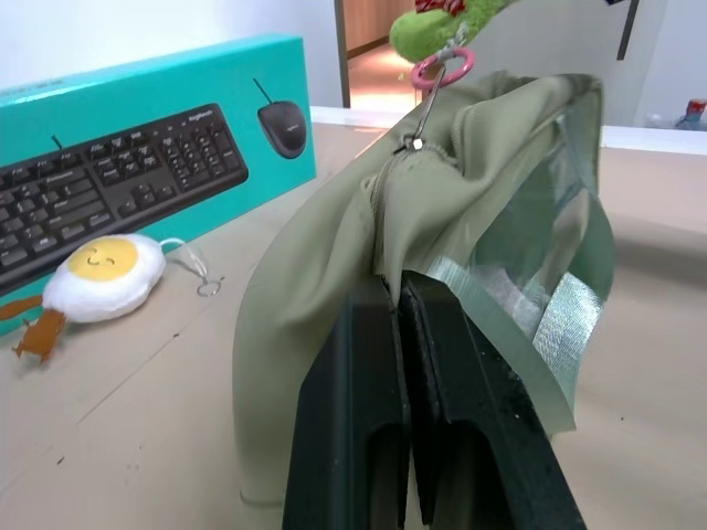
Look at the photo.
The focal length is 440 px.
Is point (152, 77) in excess of 50 cm from the lens? Answer yes or no.
Answer:
No
I'd like the distance from the camera to point (97, 348). (in centimeters) Digits only.
Answer:
30.8
does point (565, 105) exceed 7 cm in distance from the camera
Answer yes or no.
Answer:
Yes
how far away is point (55, 462) from the camera in this shot
(in centimeters) Digits only.
Answer:
23.8
Is point (191, 175) nearer the camera than point (704, 304), or is it the reverse?
Answer:
point (704, 304)
Guess how far point (649, 361) is from the lens. (in centimeters) Digits only.
Answer:
26.0
